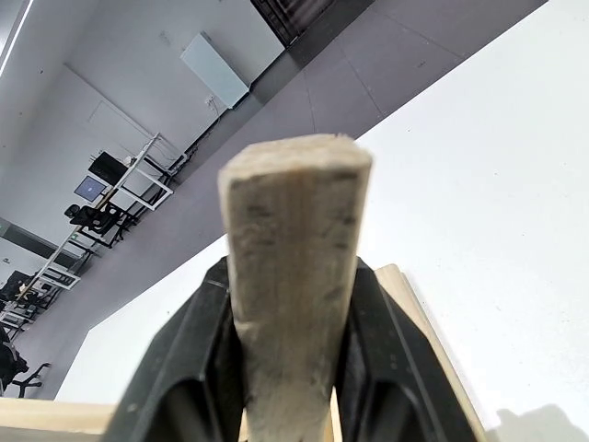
what's the real distance the spot at pixel 504,291 to the spot at pixel 572,244
I need it in meters.
0.050
Is the spot at pixel 504,291 more than 0.085 metres from where the picture was taken? Answer yes or no.
Yes
Measured from the camera, is the spot at pixel 522,187 farther than the spot at pixel 545,423? Answer yes or no.
Yes
What's the distance from my viewpoint to the spot at pixel 498,223? I need it in meters.
0.219
Now find how far the spot at pixel 277,273 is from the spot at pixel 545,423. I need it in meters.
0.185
